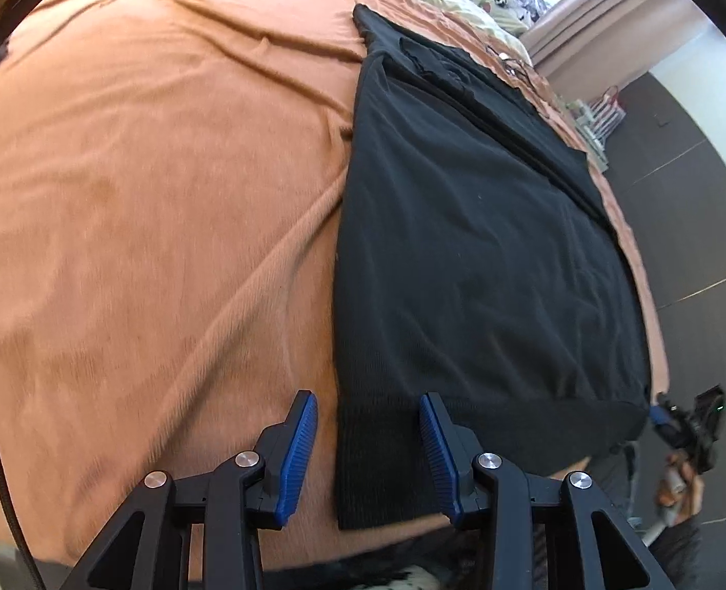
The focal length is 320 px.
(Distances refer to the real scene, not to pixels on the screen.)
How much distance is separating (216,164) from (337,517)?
0.570 feet

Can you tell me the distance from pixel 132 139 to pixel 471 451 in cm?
20.9

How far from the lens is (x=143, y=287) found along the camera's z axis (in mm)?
104

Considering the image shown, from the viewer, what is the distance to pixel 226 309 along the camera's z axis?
0.118 meters

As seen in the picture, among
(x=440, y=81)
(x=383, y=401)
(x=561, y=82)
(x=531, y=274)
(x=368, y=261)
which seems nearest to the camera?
(x=383, y=401)

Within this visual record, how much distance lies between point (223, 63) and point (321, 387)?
0.758 feet

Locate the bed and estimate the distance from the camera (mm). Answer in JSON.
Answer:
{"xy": [133, 208], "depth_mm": 112}

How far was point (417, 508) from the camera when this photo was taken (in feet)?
0.368

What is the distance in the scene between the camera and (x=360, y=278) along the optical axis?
0.141 meters

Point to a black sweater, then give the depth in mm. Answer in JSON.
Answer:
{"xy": [466, 249], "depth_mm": 186}

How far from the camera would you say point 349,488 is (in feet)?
0.357

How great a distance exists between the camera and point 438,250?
0.567 ft

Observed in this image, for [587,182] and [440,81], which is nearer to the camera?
[440,81]

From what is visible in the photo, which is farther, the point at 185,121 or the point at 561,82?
the point at 561,82

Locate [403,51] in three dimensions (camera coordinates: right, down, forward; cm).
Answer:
(4.8, -29.7, 29.7)

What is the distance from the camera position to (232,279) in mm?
125

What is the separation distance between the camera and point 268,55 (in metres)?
0.197

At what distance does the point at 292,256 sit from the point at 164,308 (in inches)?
2.39

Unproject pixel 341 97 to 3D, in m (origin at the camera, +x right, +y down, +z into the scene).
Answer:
(-0.017, -0.151, 0.206)
